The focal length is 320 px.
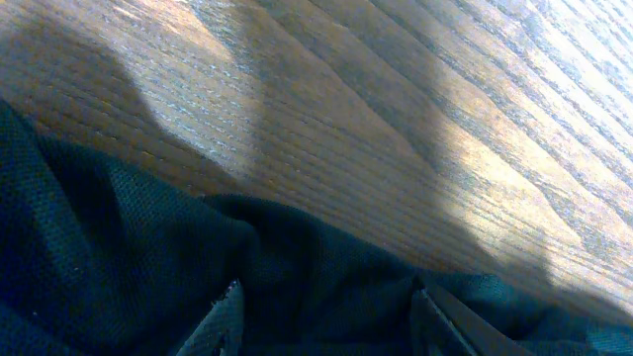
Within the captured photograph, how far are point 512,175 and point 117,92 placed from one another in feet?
0.46

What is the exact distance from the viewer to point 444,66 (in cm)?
11.8

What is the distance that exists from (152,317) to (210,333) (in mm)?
24

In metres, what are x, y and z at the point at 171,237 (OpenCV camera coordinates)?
(-0.039, 0.016, 0.085)

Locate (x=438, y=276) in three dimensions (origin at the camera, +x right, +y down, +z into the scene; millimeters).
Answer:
(44, 36, 116)

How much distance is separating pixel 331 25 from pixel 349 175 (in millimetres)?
50

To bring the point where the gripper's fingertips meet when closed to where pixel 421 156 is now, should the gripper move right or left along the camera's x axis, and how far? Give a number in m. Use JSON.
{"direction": "right", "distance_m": 0.038}

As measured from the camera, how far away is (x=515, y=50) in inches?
4.97

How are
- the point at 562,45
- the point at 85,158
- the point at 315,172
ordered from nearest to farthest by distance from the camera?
1. the point at 85,158
2. the point at 315,172
3. the point at 562,45

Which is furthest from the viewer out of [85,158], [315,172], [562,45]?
[562,45]

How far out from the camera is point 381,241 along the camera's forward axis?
11.3cm

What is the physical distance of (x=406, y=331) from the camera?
0.10 metres

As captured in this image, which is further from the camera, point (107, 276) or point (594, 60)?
point (594, 60)

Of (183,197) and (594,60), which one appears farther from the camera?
(594,60)

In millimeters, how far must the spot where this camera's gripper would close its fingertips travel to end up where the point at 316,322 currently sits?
12

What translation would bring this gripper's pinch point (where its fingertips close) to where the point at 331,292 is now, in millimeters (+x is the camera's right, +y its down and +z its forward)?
(5, 1, 4)

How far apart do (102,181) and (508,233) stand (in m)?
0.14

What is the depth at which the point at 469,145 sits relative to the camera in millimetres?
121

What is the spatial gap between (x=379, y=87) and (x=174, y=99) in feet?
0.22

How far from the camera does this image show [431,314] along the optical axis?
2.98 inches

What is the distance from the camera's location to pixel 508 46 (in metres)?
0.12

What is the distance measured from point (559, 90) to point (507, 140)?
3.5 centimetres

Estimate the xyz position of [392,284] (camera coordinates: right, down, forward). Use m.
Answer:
(0.023, 0.034, 0.103)

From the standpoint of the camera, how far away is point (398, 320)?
102 mm

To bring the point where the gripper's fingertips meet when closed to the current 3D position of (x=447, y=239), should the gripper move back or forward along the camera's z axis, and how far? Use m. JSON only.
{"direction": "forward", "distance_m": 0.025}

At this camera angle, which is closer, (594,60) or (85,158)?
(85,158)

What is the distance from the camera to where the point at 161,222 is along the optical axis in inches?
3.29
